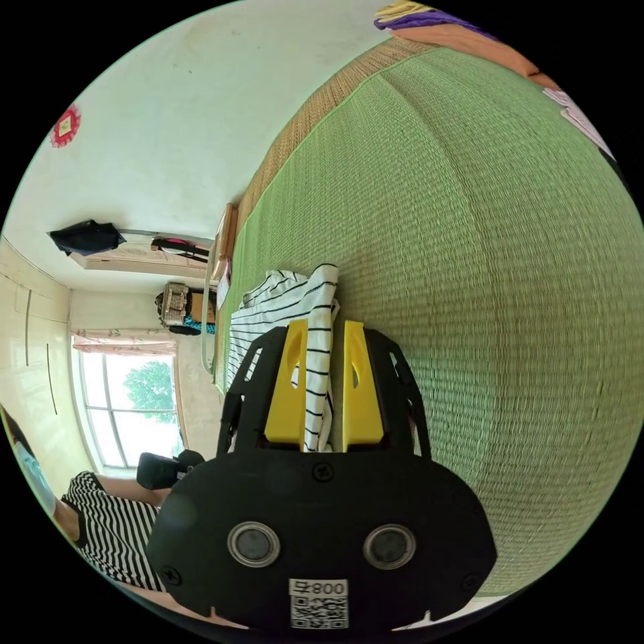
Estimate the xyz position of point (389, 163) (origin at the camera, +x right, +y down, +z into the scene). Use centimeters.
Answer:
(7.9, -20.0, 16.9)

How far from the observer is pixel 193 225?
1203 millimetres

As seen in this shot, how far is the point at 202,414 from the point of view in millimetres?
3238

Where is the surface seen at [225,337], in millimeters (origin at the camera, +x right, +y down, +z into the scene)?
(-582, 64, 1007)

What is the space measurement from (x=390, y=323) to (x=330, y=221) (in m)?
0.197

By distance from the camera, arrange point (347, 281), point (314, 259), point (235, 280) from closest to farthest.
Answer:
point (347, 281), point (314, 259), point (235, 280)

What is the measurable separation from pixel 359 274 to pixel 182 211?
5.197 feet

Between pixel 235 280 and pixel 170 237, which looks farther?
pixel 170 237

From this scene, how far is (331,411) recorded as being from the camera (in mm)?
228

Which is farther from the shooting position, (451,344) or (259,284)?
(259,284)

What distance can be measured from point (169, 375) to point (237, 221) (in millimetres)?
3596

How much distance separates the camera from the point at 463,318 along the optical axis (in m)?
0.121

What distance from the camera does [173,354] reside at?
2.906 metres

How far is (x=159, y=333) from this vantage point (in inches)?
107.72

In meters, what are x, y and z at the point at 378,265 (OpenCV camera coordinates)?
(0.058, -0.066, 0.193)

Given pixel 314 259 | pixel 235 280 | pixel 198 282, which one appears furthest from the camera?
pixel 198 282

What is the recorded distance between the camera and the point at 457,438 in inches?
4.13

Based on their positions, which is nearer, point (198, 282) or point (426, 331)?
point (426, 331)

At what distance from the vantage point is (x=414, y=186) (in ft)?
0.486

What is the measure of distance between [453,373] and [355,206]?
23.1cm

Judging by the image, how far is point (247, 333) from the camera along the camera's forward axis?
0.571 metres

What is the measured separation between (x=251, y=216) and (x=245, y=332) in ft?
1.810

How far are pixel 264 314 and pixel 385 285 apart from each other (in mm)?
320
